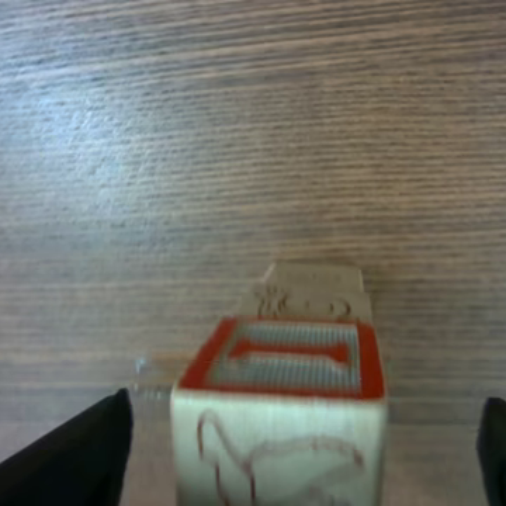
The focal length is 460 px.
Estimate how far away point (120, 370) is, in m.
0.17
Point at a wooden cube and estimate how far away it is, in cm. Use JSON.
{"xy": [279, 402], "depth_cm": 6.3}
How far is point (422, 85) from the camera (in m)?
0.14
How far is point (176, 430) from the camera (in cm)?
6.5
